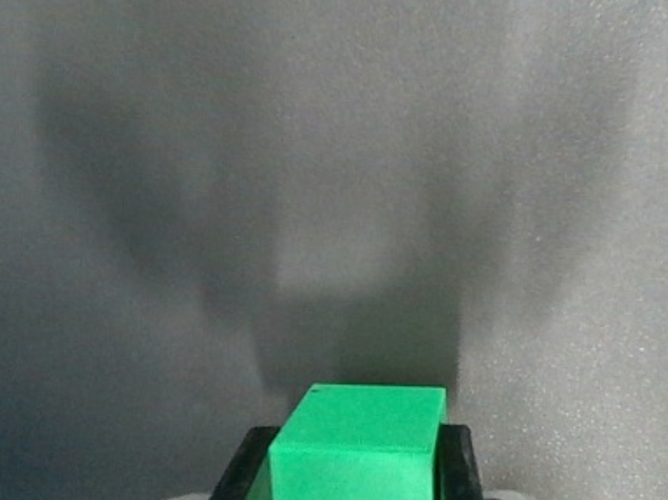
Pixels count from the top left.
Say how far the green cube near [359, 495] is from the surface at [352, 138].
Approximately 8.1 cm

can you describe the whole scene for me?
the view is mostly a plain grey, slightly speckled surface with soft dark shadows spread across it. at the bottom edge, a bright green block sits between two black gripper fingers. nothing else stands out around it.

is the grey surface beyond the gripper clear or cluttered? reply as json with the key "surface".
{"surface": "clear"}

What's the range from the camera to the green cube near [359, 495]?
Approximately 13.3 cm

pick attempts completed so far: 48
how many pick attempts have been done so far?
48 pick attempts have been completed so far.

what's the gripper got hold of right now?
it's holding a green block between its dark fingers.

